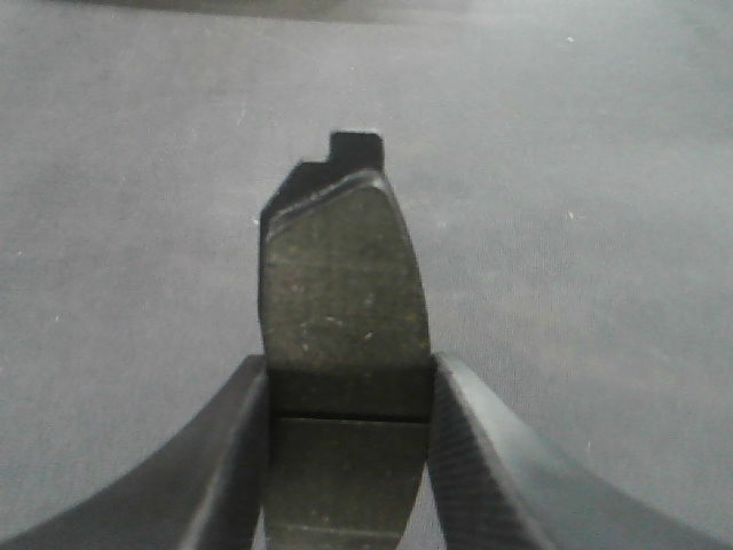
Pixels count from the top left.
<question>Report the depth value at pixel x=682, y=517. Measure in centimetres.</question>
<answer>31.3 centimetres</answer>
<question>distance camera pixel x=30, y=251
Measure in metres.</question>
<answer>0.419 metres</answer>
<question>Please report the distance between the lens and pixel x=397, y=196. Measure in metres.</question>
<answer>0.503 metres</answer>
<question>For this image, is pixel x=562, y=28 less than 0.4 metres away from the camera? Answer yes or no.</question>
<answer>no</answer>
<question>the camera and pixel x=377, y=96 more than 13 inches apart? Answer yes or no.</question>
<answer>yes</answer>
